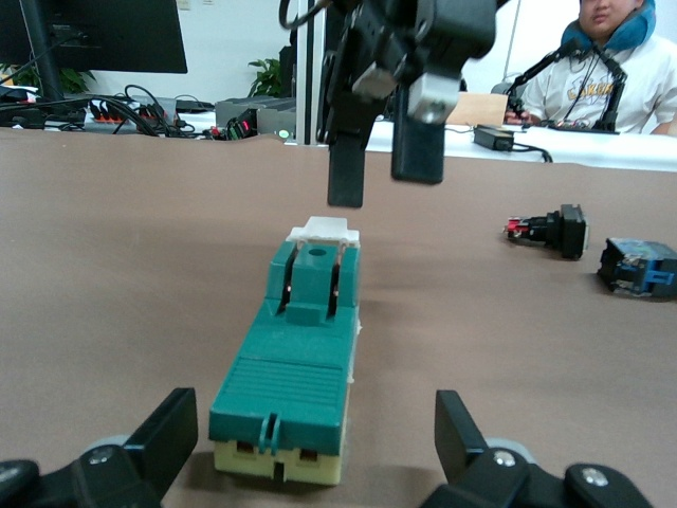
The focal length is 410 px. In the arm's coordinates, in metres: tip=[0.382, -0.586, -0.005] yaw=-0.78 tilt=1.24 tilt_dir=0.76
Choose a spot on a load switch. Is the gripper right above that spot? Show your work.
Load switch: at (290, 370)
Where the gripper would land: (316, 413)
Error right in the picture ≈ -0.010 m
Error up in the picture ≈ -0.006 m, after correcting for the viewing angle (in raw pixels, the point is above the landing spot)
Picture right, in the arm's axes = (cos(yaw), sin(yaw)) = (cos(-0.78), sin(-0.78)) = (0.711, -0.703)
Picture up, in the arm's axes = (-sin(yaw), cos(yaw)) = (0.703, 0.711)
Move = error right × picture right + error up × picture up = -0.010 × (0.711, -0.703) + (-0.006) × (0.703, 0.711) = (-0.011, 0.003) m
Goal = tip + move = (0.382, -0.586) + (-0.011, 0.003) = (0.371, -0.583) m
Length of the move = √((-0.011)² + 0.003²) = 0.011 m
Lined up (within 0.02 m)? 0.011 < 0.02, so yes
